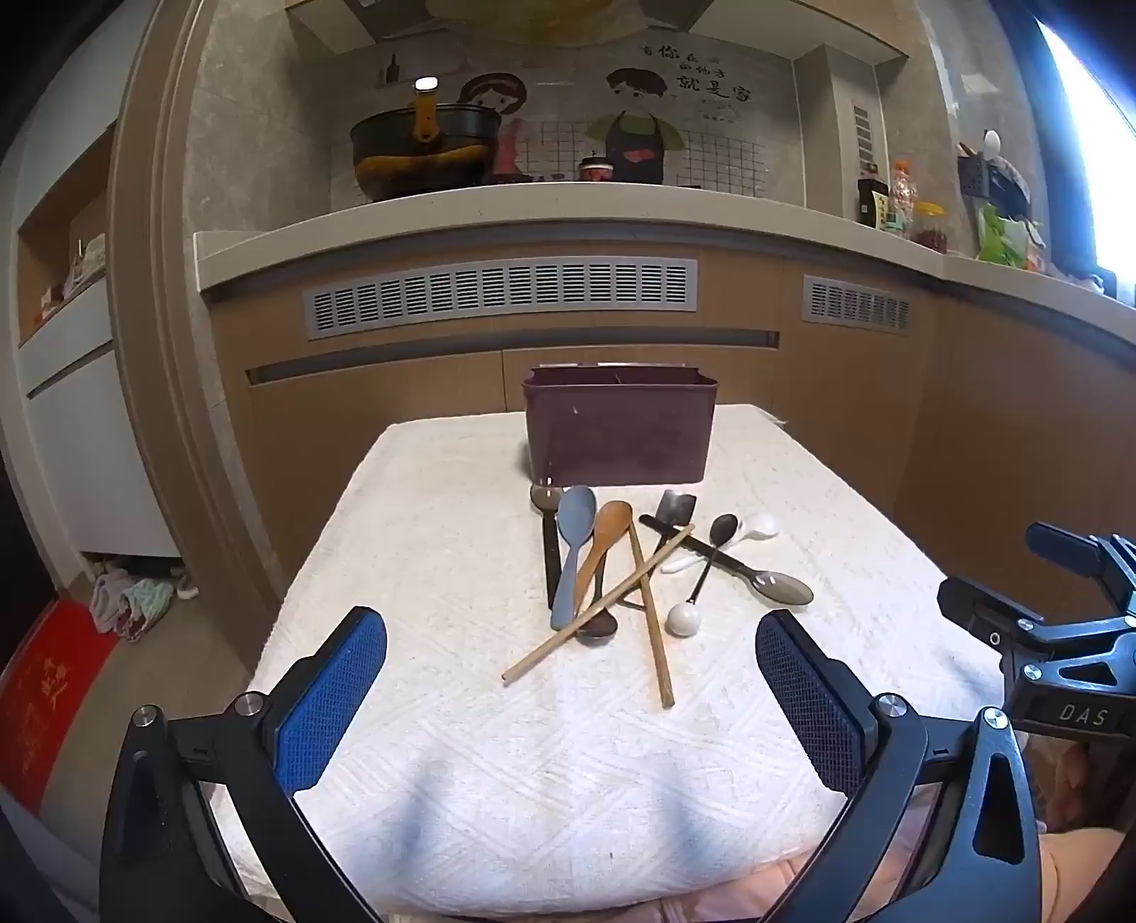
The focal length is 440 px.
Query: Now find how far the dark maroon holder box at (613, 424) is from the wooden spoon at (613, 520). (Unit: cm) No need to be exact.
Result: about 9 cm
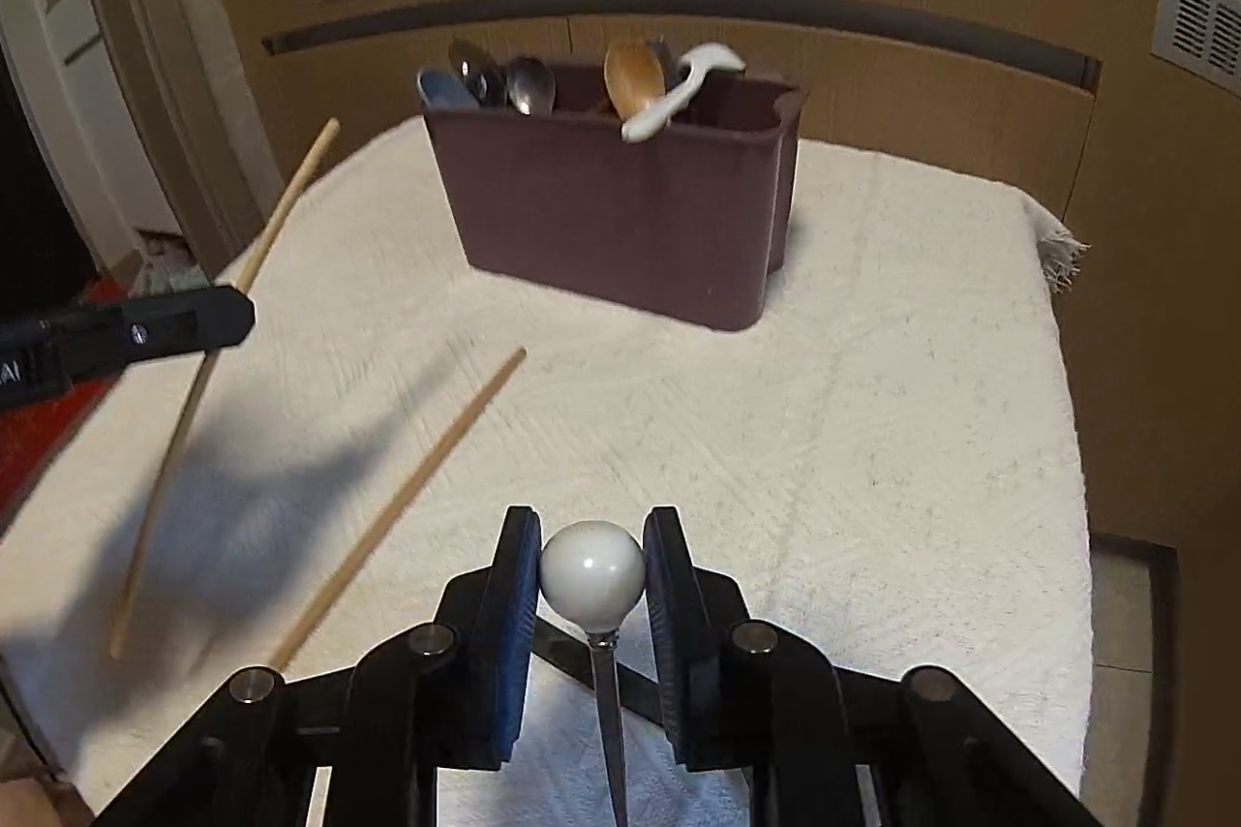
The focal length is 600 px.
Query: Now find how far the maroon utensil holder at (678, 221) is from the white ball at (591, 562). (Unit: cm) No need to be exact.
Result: about 18 cm
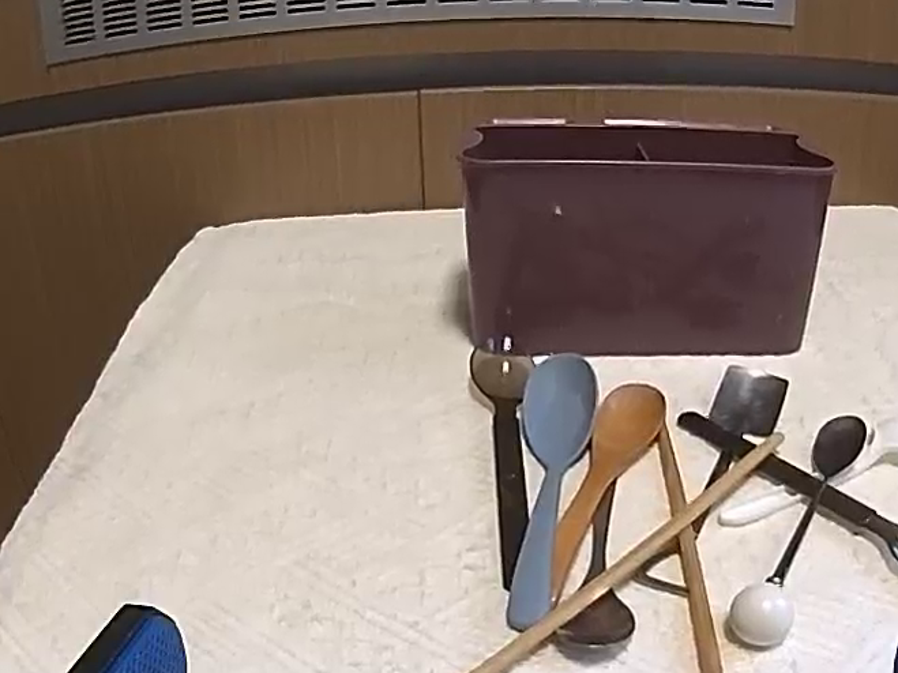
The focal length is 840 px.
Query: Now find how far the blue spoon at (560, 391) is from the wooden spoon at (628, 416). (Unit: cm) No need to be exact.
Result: about 3 cm
